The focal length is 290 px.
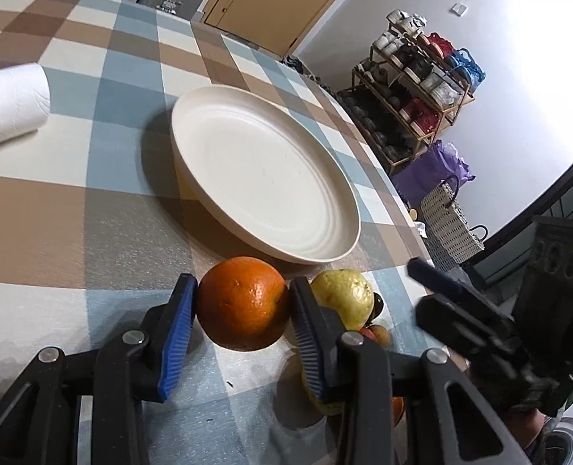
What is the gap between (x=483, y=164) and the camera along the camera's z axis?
1.772m

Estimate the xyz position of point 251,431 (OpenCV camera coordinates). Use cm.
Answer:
(-1.7, 12.7, 15.2)

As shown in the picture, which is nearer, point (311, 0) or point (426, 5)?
point (426, 5)

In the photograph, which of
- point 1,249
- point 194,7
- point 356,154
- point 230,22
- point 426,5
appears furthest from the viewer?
point 230,22

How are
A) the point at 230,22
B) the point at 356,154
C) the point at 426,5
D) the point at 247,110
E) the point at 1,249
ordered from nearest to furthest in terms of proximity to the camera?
the point at 1,249
the point at 247,110
the point at 356,154
the point at 426,5
the point at 230,22

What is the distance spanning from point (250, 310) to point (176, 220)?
122 millimetres

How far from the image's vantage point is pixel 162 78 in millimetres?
286

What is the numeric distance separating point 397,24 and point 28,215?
256.2cm

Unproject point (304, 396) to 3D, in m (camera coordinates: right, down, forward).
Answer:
(0.017, 0.122, 0.192)

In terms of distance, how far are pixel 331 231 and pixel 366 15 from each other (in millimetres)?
3202

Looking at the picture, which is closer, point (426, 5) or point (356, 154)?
point (356, 154)

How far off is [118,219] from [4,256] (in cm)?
8.2

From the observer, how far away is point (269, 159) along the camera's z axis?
31.8cm

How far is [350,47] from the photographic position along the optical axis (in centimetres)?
257.4

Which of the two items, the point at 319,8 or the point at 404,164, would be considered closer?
the point at 404,164

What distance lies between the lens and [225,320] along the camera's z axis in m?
0.106

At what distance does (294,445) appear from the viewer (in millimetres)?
163

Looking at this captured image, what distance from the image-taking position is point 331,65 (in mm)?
2756

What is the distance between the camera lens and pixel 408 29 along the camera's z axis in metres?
1.703

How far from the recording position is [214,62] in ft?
1.308

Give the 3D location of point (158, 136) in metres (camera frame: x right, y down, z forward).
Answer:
(-0.114, -0.087, 0.234)

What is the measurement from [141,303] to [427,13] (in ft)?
10.159

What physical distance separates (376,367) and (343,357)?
0.040 ft
